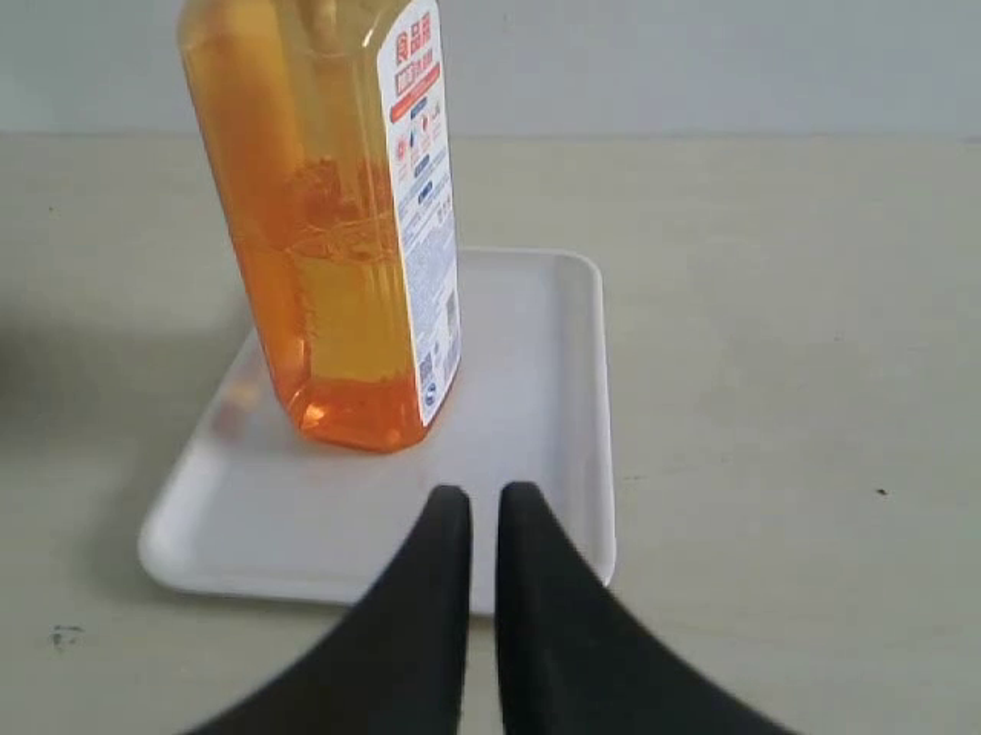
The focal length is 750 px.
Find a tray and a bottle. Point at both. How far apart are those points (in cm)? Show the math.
Tray: pixel (264, 512), depth ≈ 32.9 cm
Bottle: pixel (318, 95), depth ≈ 25.5 cm
Difference in the image plane ≈ 16.2 cm
Depth difference = 32.9 - 25.5 = 7.4 cm
Distance = sqrt(difference in the image plane^2 + depth difference^2) = sqrt(16.2^2 + 7.4^2) = 17.8 cm
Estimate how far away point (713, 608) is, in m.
0.291
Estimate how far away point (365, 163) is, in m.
0.270
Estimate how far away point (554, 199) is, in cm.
56.1
